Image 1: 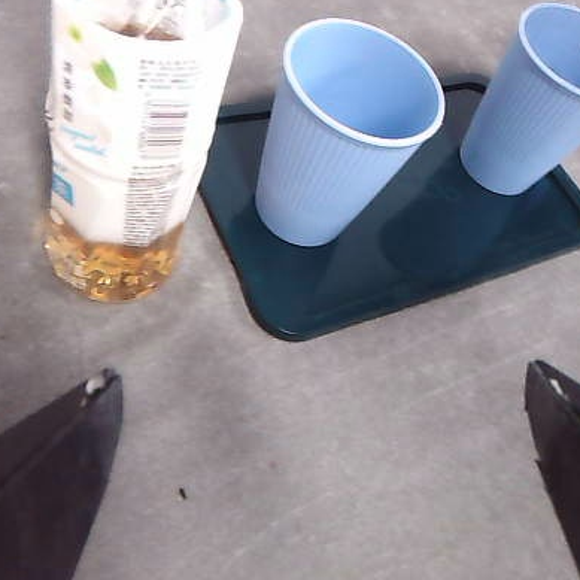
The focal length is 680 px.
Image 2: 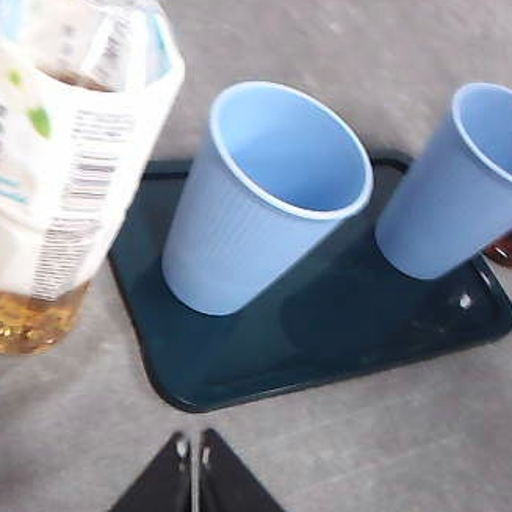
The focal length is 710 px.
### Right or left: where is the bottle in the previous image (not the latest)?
left

